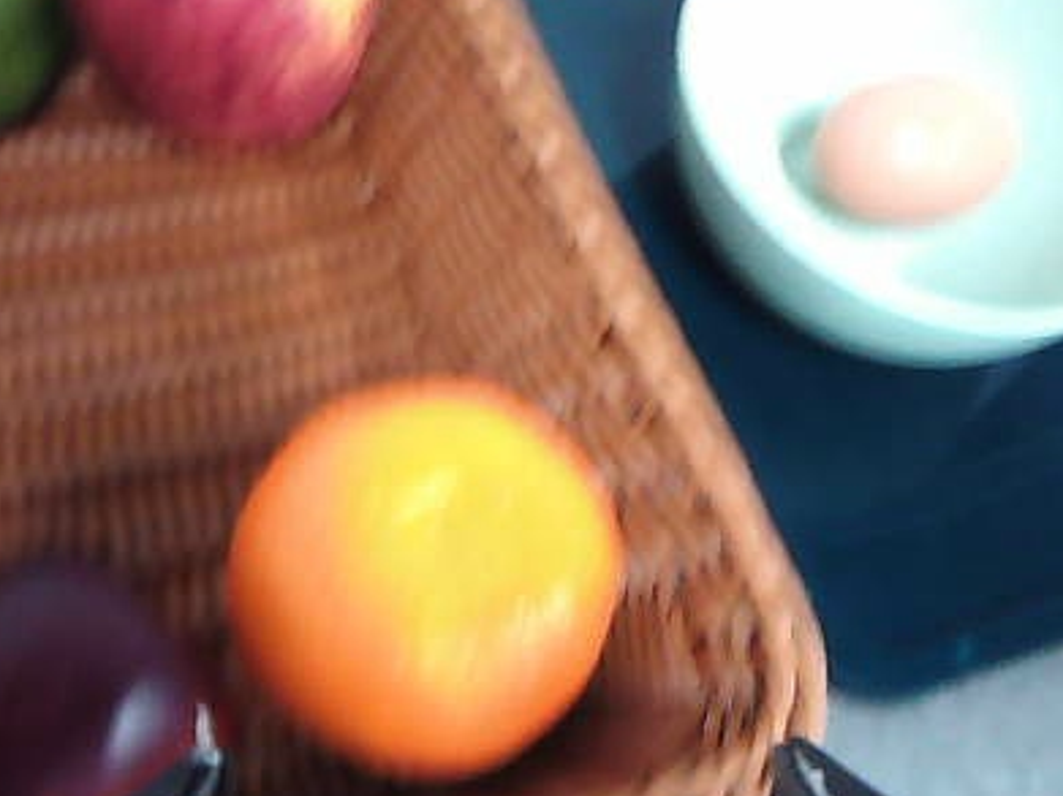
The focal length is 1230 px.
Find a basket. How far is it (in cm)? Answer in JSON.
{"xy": [47, 338], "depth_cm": 29.2}
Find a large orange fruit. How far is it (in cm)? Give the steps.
Position in the image: (428, 547)
Endpoints: (289, 713), (564, 438)
Size in pixels = √((564 - 289)² + (713 - 438)²) = 389 px
Actual size ≈ 7.5 cm
Distance = focal length · actual size / size in pixels = 1230 · 7.5 / 389 = 23.7 cm
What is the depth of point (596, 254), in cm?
27.0
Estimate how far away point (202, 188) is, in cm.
31.7
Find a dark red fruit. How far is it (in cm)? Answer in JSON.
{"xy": [39, 702], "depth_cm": 20.3}
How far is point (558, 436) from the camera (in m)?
0.279
